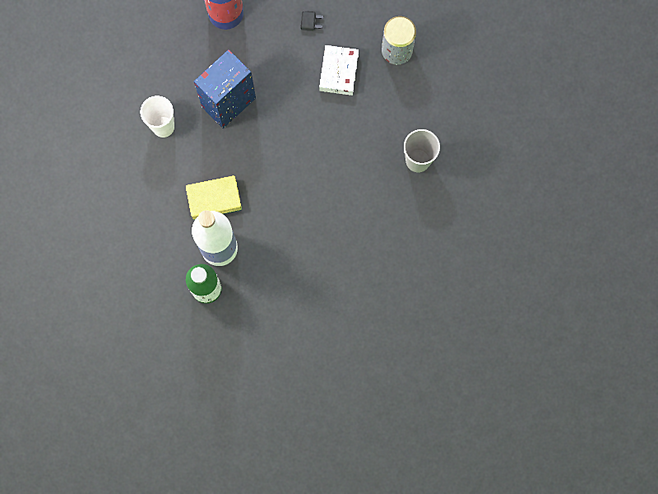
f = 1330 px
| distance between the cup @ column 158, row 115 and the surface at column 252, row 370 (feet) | 1.9 |
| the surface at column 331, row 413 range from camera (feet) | 8.8 |
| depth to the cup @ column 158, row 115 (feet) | 9.1 |
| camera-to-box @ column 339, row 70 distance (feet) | 9.1 |
